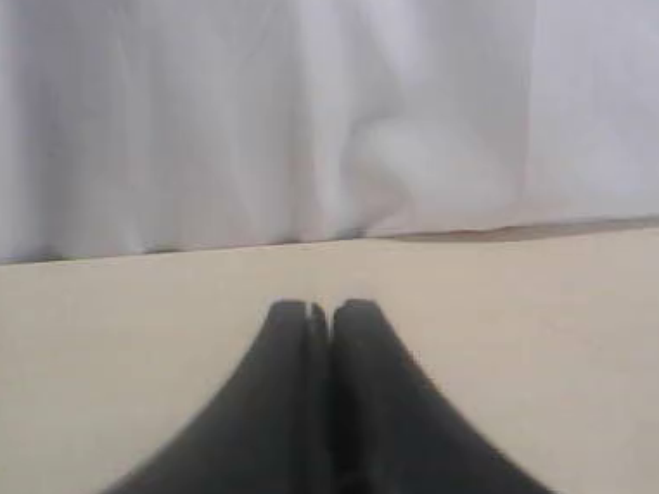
<question>What is the true 3D distance from point [281, 417] to point [592, 489]? Roughly is fine. Don't use digits.</question>
<answer>thirty-nine centimetres</answer>
<question>Point [592, 399] and point [414, 125]: distance? Roughly is fine. Don't use digits.</question>
<answer>twenty-six centimetres</answer>
<question>Looking from the camera, how much further away is point [621, 392] than point [312, 411]? Roughly is fine. Don't use digits.</question>
<answer>forty-one centimetres</answer>
